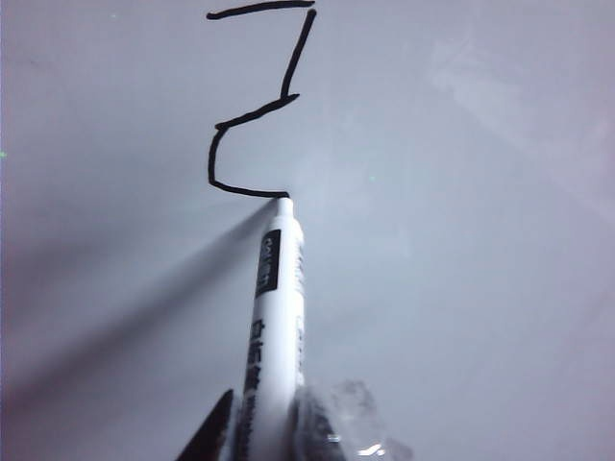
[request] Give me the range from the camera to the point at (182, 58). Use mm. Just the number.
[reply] 149
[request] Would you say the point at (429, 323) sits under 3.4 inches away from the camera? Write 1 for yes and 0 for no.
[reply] 0
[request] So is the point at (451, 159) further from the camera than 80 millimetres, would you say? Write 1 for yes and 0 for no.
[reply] 1
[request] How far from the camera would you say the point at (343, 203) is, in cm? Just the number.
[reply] 17.8
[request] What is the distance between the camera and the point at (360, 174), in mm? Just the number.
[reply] 172
